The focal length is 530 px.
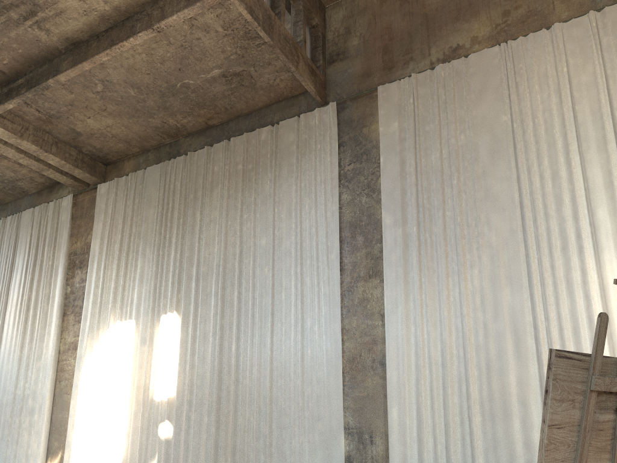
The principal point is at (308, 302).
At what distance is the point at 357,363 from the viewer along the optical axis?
1010cm

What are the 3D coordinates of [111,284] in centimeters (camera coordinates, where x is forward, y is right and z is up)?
(1400, -520, 48)

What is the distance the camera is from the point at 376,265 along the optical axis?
1041 cm

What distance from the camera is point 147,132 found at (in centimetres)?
1399

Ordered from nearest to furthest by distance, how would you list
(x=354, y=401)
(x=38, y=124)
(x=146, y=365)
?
(x=354, y=401) < (x=146, y=365) < (x=38, y=124)

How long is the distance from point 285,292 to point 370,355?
2332mm

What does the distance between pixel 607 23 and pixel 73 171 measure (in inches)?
516

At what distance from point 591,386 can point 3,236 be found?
62.1ft

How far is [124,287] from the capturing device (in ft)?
44.8

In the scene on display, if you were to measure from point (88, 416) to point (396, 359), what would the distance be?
8147 millimetres

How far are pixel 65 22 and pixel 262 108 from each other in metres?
4.52

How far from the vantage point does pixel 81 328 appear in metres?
14.1

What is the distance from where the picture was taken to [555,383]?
1681mm

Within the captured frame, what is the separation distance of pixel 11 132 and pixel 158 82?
4139 millimetres

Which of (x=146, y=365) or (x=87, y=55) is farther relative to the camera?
(x=146, y=365)

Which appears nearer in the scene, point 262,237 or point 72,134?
point 262,237

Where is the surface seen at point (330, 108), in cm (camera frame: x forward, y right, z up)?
(1166, 48, 428)

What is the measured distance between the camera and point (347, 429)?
9.88m

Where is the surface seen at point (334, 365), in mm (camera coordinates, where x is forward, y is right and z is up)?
(10168, 503, -1188)

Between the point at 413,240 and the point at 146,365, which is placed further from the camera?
the point at 146,365

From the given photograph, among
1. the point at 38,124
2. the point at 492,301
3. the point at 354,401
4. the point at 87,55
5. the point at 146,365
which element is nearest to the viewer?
the point at 492,301

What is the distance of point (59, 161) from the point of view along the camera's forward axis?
564 inches

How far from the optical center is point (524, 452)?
8.20m
